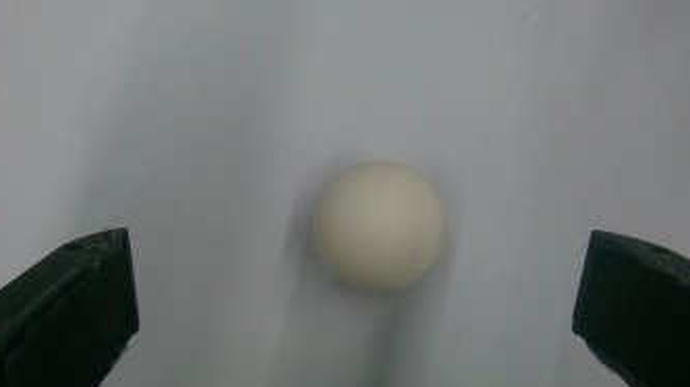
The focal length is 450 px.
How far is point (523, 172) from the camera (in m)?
0.159
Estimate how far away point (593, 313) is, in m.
0.083
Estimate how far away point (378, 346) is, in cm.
15.4
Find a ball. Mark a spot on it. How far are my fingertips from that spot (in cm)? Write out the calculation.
Where the fingertips would meet: pixel (355, 241), depth ≈ 11.2 cm
Ball: pixel (378, 224), depth ≈ 12.4 cm
Ahead = object depth - fingertip depth = 12.4 - 11.2 = 1.2 cm
Right of the fingertips ≈ 0.7 cm
Down from the fingertips ≈ -0.4 cm
Straight-line distance = sqrt(ahead^2 + right^2 + down^2) = sqrt(1.2^2 + 0.7^2 + (-0.4)^2) = 1.4 cm
